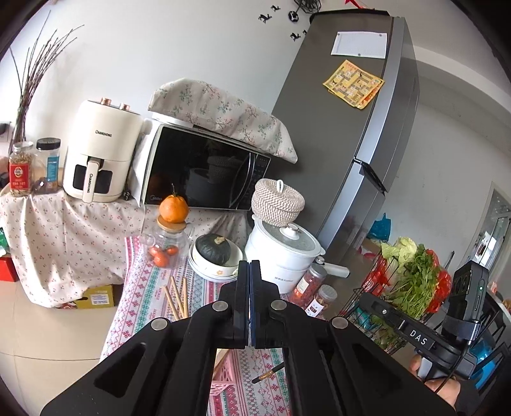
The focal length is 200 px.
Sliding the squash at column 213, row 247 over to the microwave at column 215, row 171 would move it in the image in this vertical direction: up.
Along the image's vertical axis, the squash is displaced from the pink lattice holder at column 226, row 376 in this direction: up.
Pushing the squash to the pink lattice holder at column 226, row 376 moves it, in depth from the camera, closer
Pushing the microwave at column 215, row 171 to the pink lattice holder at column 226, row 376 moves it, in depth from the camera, closer
